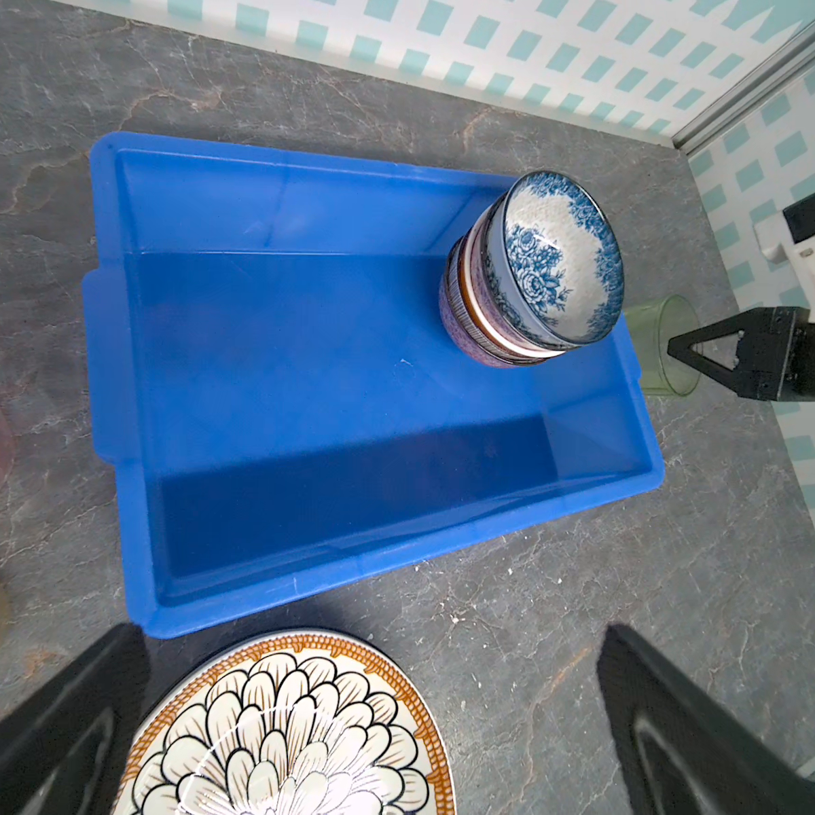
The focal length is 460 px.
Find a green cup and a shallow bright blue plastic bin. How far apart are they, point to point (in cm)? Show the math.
Green cup: pixel (667, 318), depth: about 40.8 cm
Shallow bright blue plastic bin: pixel (318, 451), depth: about 34.2 cm
Offset in the image plane: about 32.1 cm
Depth offset = 40.8 - 34.2 = 6.6 cm
Straight-line distance = sqrt(offset in the image plane^2 + depth offset^2) = sqrt(32.1^2 + 6.6^2) = 32.8 cm
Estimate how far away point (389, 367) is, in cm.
38.3
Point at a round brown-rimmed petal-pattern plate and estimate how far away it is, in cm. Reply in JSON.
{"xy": [295, 728], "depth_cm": 28.1}
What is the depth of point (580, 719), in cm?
37.4
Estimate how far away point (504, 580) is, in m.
0.38
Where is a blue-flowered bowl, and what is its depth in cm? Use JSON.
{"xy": [553, 269], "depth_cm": 36.7}
